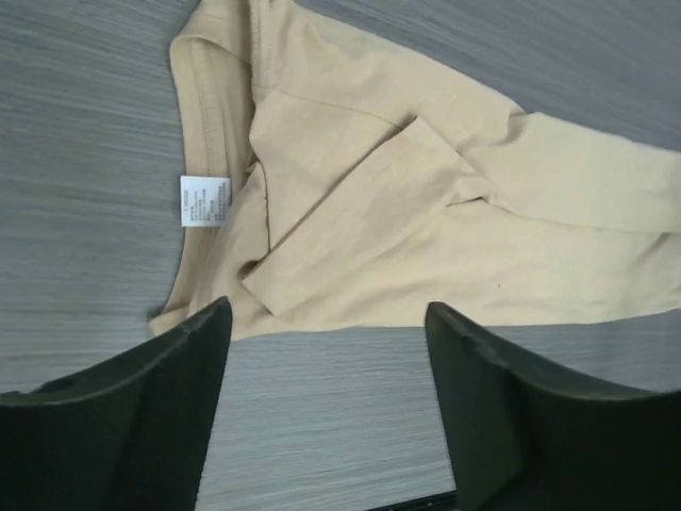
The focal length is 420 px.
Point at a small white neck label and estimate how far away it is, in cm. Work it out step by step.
Position in the image: (204, 196)
Edge pixels: (205, 177), (205, 226)
Size in the image = 226 − 177 = 49 px
Actual size ≈ 3.1 cm
Depth = focal length × actual size ÷ size in the image = 420 × 3.1 ÷ 49 = 26.6 cm
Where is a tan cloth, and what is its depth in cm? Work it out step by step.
Position in the image: (396, 186)
Edge pixels: (416, 53), (416, 324)
Size in the image = 324 − 53 = 271 px
Actual size ≈ 21.3 cm
Depth = focal length × actual size ÷ size in the image = 420 × 21.3 ÷ 271 = 33.0 cm
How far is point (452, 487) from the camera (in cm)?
39.1
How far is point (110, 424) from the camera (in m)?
0.068
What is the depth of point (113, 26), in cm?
23.2
